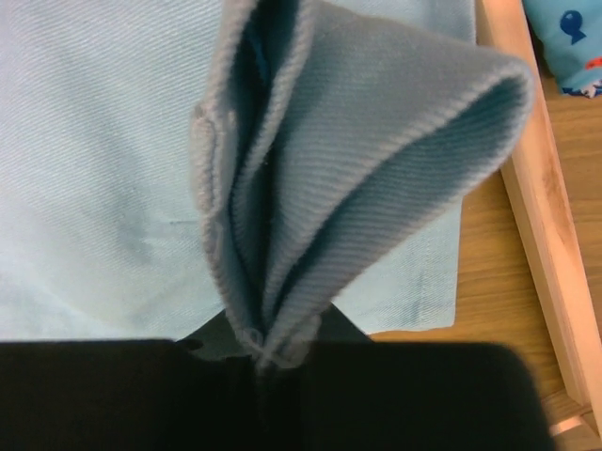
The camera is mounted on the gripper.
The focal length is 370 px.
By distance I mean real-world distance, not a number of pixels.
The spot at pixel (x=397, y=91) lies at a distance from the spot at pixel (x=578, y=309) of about 9 inches.
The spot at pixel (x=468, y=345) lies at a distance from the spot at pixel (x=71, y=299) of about 9 inches.
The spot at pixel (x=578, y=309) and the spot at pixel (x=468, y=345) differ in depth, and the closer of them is the spot at pixel (x=468, y=345).
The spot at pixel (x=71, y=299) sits 8 inches from the camera.
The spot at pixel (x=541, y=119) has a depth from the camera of 7 inches.
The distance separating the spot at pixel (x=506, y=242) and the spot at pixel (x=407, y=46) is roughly 9 inches.
